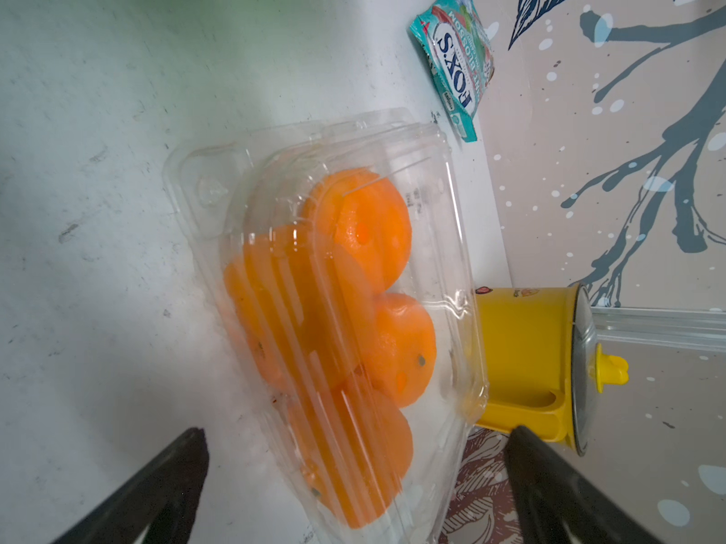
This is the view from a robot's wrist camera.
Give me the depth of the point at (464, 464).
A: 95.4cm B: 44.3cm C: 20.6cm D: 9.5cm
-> B
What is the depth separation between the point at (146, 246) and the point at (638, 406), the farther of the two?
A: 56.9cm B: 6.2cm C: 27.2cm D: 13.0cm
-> C
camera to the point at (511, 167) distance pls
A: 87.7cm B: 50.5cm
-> B
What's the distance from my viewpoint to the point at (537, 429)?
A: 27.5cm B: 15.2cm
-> A
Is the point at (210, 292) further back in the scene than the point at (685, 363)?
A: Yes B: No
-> B
